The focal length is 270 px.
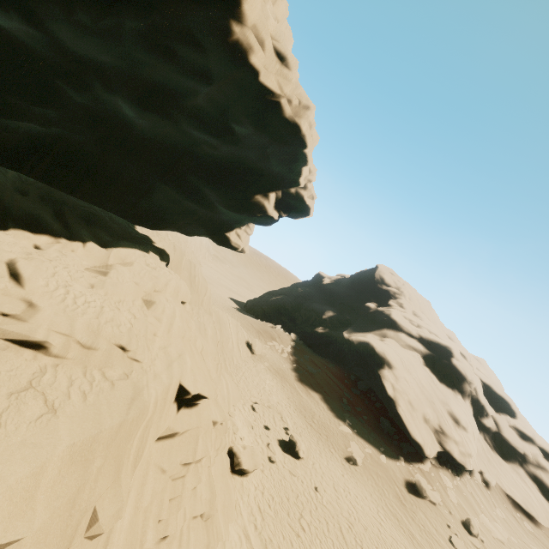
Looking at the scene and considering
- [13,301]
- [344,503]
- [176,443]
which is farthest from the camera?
[344,503]

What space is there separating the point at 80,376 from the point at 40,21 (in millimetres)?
7408

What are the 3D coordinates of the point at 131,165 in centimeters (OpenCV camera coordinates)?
(-552, -423, 1061)

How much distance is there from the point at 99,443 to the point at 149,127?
929cm

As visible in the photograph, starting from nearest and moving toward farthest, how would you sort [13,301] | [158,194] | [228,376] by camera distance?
[13,301] → [158,194] → [228,376]

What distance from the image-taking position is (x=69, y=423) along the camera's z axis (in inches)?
173

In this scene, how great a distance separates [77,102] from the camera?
8.21 metres

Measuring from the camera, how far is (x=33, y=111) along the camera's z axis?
24.2 feet

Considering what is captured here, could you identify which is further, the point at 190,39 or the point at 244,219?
the point at 244,219

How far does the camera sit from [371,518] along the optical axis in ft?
53.4

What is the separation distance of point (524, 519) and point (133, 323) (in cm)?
3941

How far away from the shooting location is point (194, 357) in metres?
9.84

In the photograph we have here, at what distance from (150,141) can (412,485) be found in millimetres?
28390

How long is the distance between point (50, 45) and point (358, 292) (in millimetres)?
48280

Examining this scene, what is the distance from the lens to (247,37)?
6133mm

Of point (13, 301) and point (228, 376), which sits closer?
point (13, 301)

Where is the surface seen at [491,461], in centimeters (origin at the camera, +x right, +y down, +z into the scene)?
(2326, 2005, 2936)

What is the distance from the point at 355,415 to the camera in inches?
1056

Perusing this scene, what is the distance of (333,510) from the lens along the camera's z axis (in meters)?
14.9

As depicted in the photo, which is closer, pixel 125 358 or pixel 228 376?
pixel 125 358

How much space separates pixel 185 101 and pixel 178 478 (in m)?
11.0

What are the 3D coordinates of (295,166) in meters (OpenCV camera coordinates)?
(0.84, -4.28, 10.91)

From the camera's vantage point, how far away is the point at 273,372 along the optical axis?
2850cm
